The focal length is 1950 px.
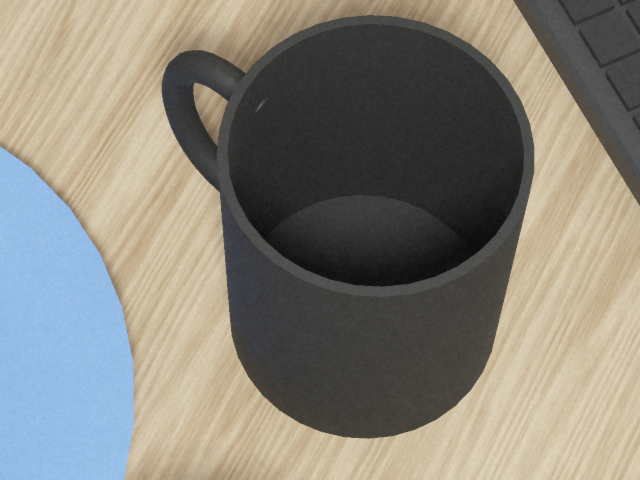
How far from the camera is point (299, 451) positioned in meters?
0.629

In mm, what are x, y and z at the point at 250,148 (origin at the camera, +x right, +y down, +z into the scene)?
(-21, -28, 589)

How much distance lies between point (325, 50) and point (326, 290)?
0.082 metres

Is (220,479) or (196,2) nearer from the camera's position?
(220,479)

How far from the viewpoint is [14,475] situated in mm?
615

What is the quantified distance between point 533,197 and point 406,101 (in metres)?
0.086

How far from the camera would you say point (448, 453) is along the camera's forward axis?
2.065ft

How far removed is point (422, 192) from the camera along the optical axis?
0.652 m

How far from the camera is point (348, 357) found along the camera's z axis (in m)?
0.569

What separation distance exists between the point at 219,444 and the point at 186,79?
123mm

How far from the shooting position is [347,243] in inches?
25.85

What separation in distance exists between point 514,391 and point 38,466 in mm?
156

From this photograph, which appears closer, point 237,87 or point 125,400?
point 237,87

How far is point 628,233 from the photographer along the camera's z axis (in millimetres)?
664

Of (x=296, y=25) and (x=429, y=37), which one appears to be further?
(x=296, y=25)

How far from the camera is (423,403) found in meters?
0.613

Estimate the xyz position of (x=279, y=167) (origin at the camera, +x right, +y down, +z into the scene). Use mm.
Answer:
(-13, -23, 623)

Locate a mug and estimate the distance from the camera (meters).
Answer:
[362,203], 0.663 meters
